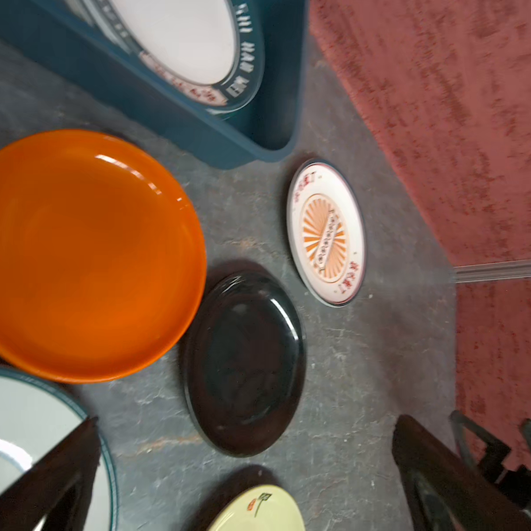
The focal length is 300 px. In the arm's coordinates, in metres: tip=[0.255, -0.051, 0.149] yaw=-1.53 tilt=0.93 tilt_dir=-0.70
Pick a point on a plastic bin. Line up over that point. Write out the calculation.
Plastic bin: pixel (39, 26)
Where the gripper would land: (108, 380)
Gap right in the image ≈ -0.057 m
Gap up in the image ≈ 0.174 m
Image right, in the arm's axes = (cos(yaw), sin(yaw)) = (cos(-1.53), sin(-1.53)) = (0.041, -0.999)
Image up, in the arm's axes = (-sin(yaw), cos(yaw)) = (0.999, 0.041)
Move = gap right × image right + gap up × image up = -0.057 × (0.041, -0.999) + 0.174 × (0.999, 0.041) = (0.171, 0.064) m
Target = tip + move = (0.255, -0.051) + (0.171, 0.064) = (0.426, 0.013) m
Distance to move = √(0.171² + 0.064²) = 0.183 m
Lined up before the move (within 0.02 m)? 0.183 ≥ 0.02, so no
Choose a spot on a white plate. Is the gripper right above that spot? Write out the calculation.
White plate: pixel (322, 211)
Where the gripper would land: (108, 380)
Gap right in the image ≈ 0.264 m
Gap up in the image ≈ 0.165 m
Image right, in the arm's axes = (cos(yaw), sin(yaw)) = (cos(-1.53), sin(-1.53)) = (0.041, -0.999)
Image up, in the arm's axes = (-sin(yaw), cos(yaw)) = (0.999, 0.041)
Move = gap right × image right + gap up × image up = 0.264 × (0.041, -0.999) + 0.165 × (0.999, 0.041) = (0.176, -0.257) m
Target = tip + move = (0.255, -0.051) + (0.176, -0.257) = (0.431, -0.308) m
Distance to move = √(0.176² + (-0.257)²) = 0.311 m
Lined up (within 0.02 m)? 0.311 ≥ 0.02, so no
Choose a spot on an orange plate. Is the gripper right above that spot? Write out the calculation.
Orange plate: pixel (77, 248)
Where the gripper would land: (108, 380)
Gap right in the image ≈ -0.021 m
Gap up in the image ≈ 0.077 m
Image right, in the arm's axes = (cos(yaw), sin(yaw)) = (cos(-1.53), sin(-1.53)) = (0.041, -0.999)
Image up, in the arm's axes = (-sin(yaw), cos(yaw)) = (0.999, 0.041)
Move = gap right × image right + gap up × image up = -0.021 × (0.041, -0.999) + 0.077 × (0.999, 0.041) = (0.076, 0.024) m
Target = tip + move = (0.255, -0.051) + (0.076, 0.024) = (0.331, -0.027) m
Distance to move = √(0.076² + 0.024²) = 0.080 m
Lined up (within 0.02 m)? 0.080 ≥ 0.02, so no
